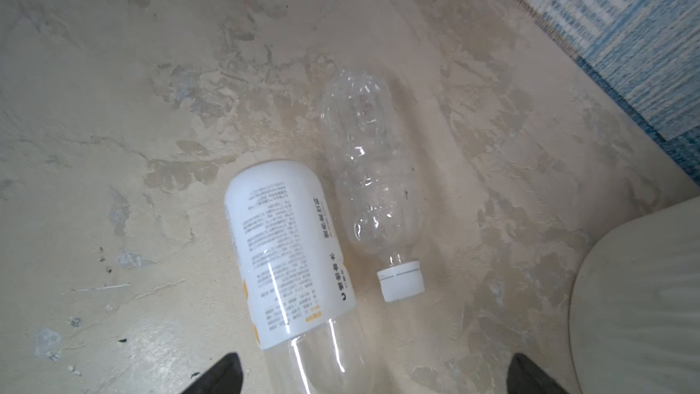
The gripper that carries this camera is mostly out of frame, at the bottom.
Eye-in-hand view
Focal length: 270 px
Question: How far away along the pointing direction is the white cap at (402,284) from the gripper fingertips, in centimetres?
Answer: 8.3 cm or so.

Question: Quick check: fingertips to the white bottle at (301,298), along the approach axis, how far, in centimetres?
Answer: Something like 5.6 cm.

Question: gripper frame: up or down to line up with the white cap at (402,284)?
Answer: The gripper should go down.

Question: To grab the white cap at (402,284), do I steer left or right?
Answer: Right for the white cap at (402,284).

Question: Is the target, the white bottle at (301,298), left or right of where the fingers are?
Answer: Confirmed: left.

